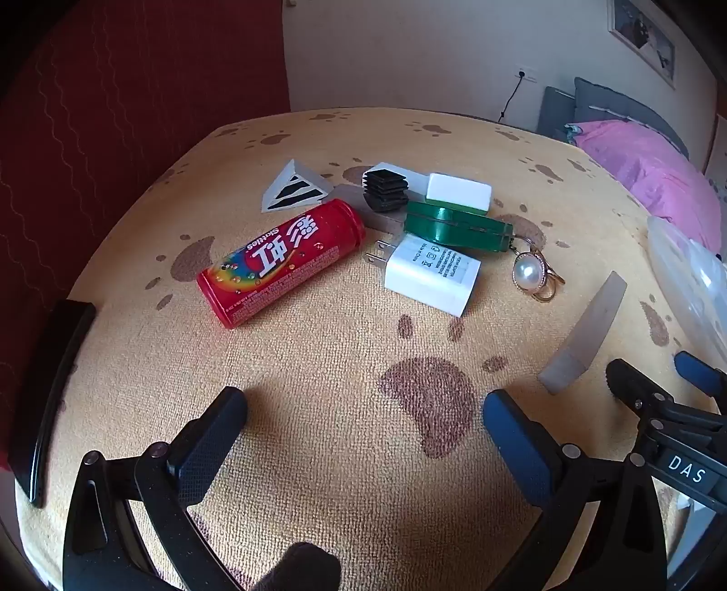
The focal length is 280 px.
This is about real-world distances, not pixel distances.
Euclidean point (x=373, y=229)–point (x=302, y=127): 27.2 cm
Distance (point (x=435, y=350), point (x=326, y=428)): 6.0 cm
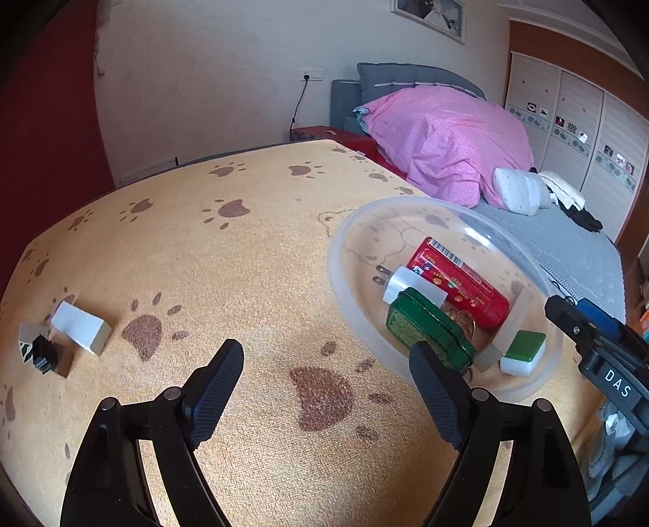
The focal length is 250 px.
Euclidean point (x=127, y=258)–point (x=413, y=130): 131.1 cm
Distance (point (x=441, y=344), point (x=251, y=97)): 166.3 cm
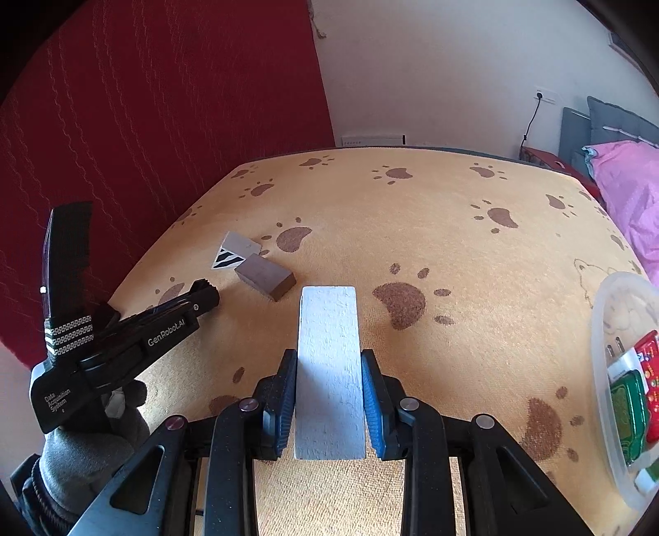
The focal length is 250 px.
Euclidean point (x=262, y=197)–point (x=524, y=226): 36.0 cm
Distance (point (x=144, y=261), point (x=325, y=146)): 121.5 cm
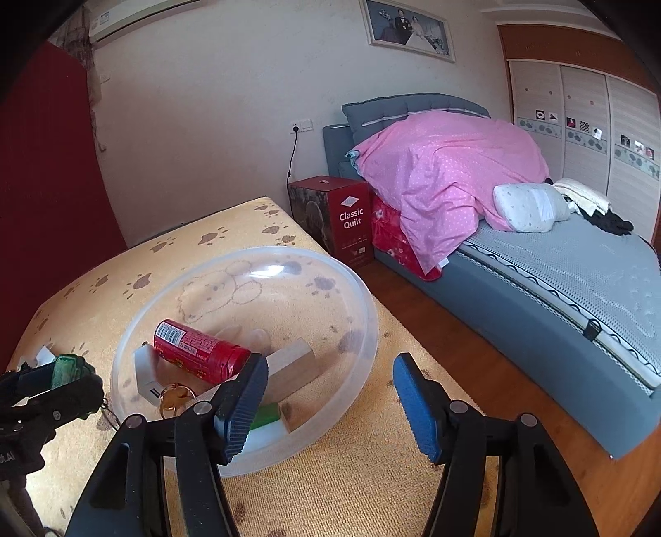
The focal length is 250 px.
Euclidean point (x=526, y=437)–point (x=272, y=420): 11.3 cm
Distance (point (x=146, y=355), point (x=271, y=115)): 172.2 cm
